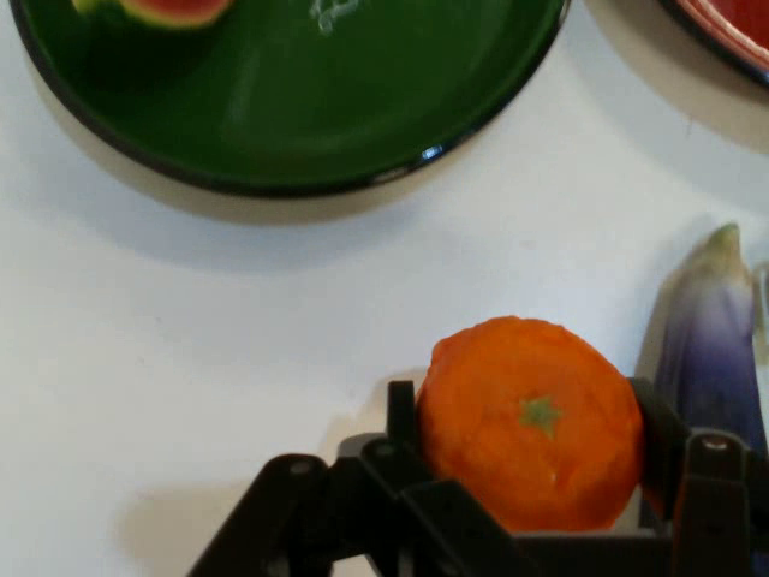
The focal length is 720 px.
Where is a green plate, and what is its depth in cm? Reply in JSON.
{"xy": [362, 108], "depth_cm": 29.8}
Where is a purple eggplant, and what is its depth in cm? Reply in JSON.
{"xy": [711, 349], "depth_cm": 25.4}
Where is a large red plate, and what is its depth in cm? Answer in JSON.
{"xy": [735, 34], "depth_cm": 28.4}
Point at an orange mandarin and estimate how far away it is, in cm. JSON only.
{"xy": [531, 421], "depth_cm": 15.6}
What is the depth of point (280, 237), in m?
0.292
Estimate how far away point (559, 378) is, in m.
0.163
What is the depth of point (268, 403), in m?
0.278
